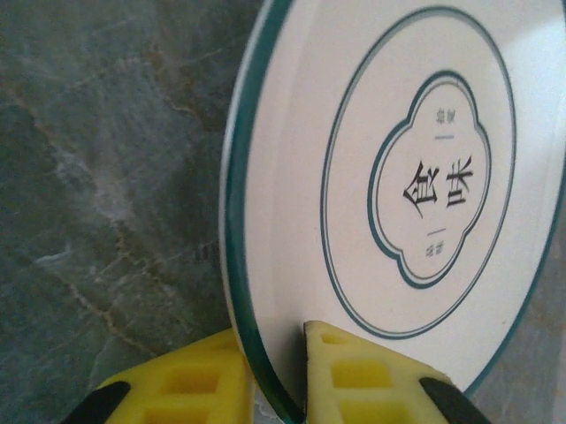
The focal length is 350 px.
Question: What's the distance to point (359,257) from the camera position (inches)? Format: JSON
Answer: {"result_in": 4.1}

Question: Estimate depth: point (45,375). Use inches. Format: JSON
Answer: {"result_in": 2.7}

Question: How far is point (279,201) from where the picture was taken (inches)? Format: JSON
Answer: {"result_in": 3.2}

Question: How long would a straight line from point (45,375) to point (359,257) be (inches)? Format: JSON
Answer: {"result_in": 3.2}

Question: Report the depth value at point (80,151). Use inches. Format: JSON
Answer: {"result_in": 2.6}

Question: Along the viewing direction, how far away is point (169,64) (inches)? Format: JSON
Answer: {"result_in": 2.8}

Question: Compute the depth of point (325,108) in camera coordinates. Use inches. Format: JSON
Answer: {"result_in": 3.4}

